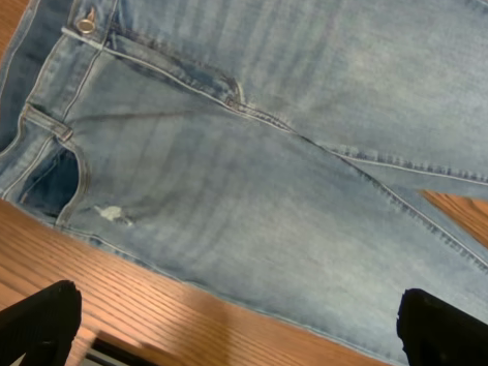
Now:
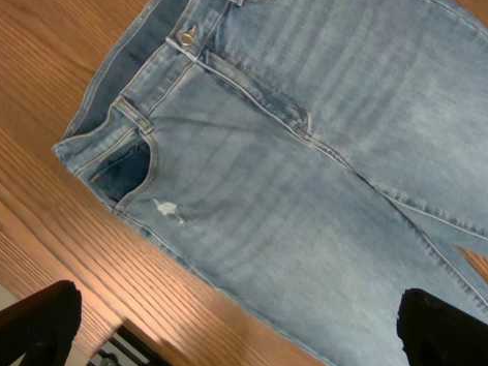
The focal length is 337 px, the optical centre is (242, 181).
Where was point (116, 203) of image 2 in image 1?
[55, 218]
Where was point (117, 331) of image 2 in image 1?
[92, 345]
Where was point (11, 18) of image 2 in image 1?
out of view
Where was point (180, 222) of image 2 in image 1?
[129, 224]
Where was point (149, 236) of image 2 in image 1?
[100, 244]
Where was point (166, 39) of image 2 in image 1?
[63, 30]
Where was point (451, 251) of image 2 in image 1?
[412, 195]
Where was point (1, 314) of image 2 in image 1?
on the gripper
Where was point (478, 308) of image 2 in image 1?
[446, 245]
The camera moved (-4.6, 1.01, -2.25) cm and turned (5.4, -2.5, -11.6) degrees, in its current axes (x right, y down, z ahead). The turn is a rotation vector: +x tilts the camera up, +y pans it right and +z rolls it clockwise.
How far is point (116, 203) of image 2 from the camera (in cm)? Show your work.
Same point in image 1: (55, 218)
Lens distortion: small
With the camera's turn undone = (55, 218) rotated by (-5.4, 2.5, 11.6) degrees = (65, 212)
Parallax in x = 65 - 116 = -51 px
Pixels from centre = 65 - 242 = -177 px
Depth = (focal length * move right - pixels from centre * move ahead) / parallax = (337 * (-4.6) - (-177) * (-2.25)) / (-51) = (-1550.2 - 398.25) / (-51) = -1948.45 / (-51) = 38.2 cm
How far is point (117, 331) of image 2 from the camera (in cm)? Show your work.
Same point in image 1: (92, 345)
Lens distortion: small
With the camera's turn undone = (92, 345) rotated by (-5.4, 2.5, 11.6) degrees = (69, 348)
Parallax in x = 69 - 117 = -48 px
Pixels from centre = 69 - 242 = -173 px
Depth = (focal length * move right - pixels from centre * move ahead) / parallax = (337 * (-4.6) - (-173) * (-2.25)) / (-48) = (-1550.2 - 389.25) / (-48) = -1939.45 / (-48) = 40.4 cm
